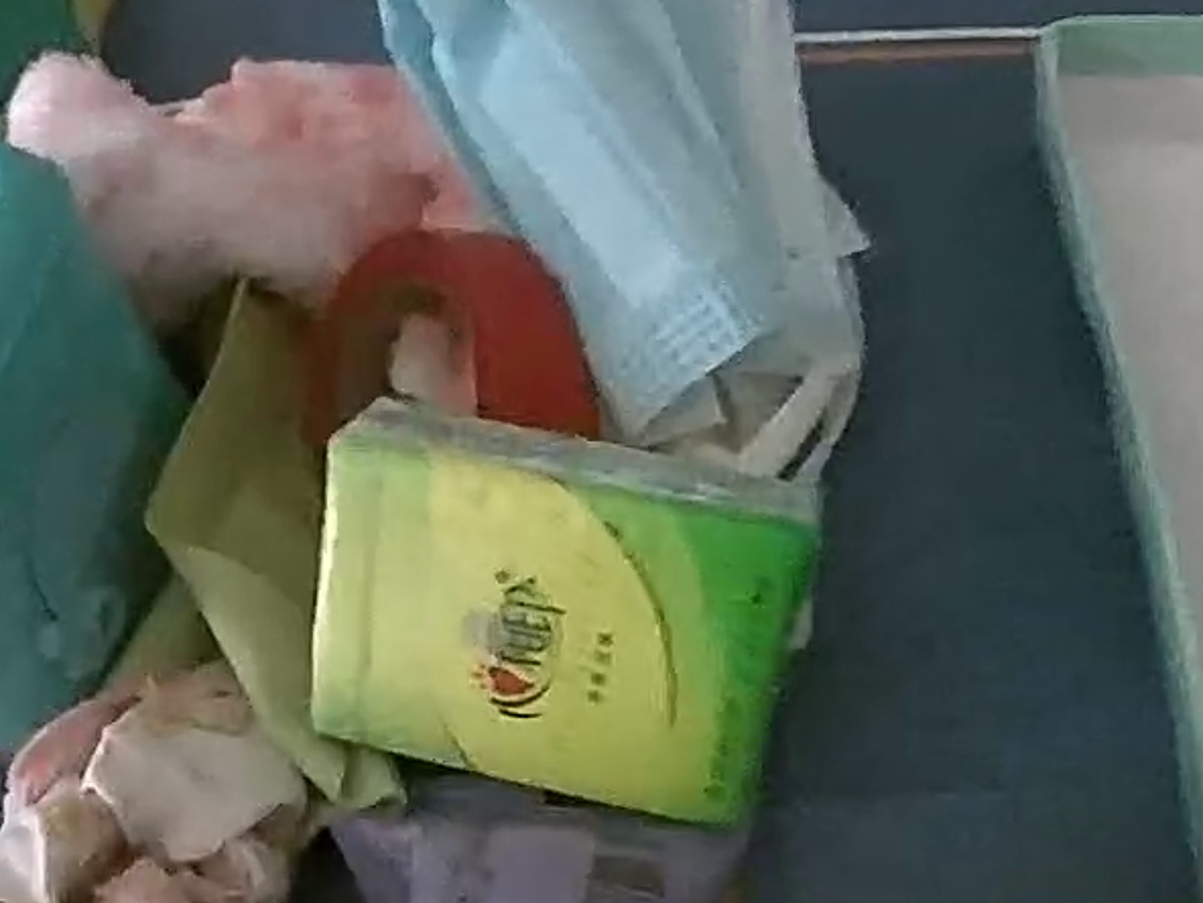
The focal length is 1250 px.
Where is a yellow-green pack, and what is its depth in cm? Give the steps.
Position in the image: (551, 613)
Endpoints: (322, 563), (785, 662)
Span in the image = sqrt((785 - 322)^2 + (662 - 563)^2) = 473 px
Real span: about 6.1 cm
Distance = focal length * real span / span in the image = 1250 * 6.1 / 473 = 16.1 cm
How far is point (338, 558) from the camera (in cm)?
16.3
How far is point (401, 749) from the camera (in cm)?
17.3
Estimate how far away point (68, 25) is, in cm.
27.3
